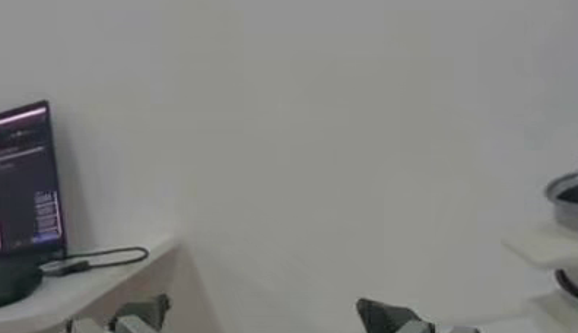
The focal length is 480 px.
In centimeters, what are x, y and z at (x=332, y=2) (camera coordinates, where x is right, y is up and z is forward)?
(6.0, 23.6, 71.0)

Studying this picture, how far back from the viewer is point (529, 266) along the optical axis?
2.249ft

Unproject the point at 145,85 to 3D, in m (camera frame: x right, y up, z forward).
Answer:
(-0.232, 0.130, 0.760)

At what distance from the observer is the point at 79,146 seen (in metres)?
0.784

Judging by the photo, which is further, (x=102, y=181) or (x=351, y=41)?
(x=102, y=181)

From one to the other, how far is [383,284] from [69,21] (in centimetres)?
65.6

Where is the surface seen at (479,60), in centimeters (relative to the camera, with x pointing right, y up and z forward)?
(25.7, 14.3, 68.4)

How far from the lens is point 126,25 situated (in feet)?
2.499

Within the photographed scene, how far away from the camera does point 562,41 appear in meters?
0.667

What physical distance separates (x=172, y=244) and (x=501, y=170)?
0.491 metres

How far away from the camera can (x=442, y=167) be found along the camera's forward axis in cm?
69.7

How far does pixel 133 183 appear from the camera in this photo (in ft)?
2.530

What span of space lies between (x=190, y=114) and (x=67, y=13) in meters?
0.275

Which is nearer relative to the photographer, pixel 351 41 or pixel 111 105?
pixel 351 41

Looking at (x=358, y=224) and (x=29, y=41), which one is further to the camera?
(x=29, y=41)

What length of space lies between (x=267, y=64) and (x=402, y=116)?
0.210 metres

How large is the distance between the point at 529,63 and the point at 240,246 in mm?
480

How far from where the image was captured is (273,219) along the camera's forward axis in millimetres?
738

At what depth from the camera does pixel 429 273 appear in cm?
70.6

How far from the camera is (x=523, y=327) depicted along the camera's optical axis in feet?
2.134

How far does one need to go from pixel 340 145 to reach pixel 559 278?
0.359 m
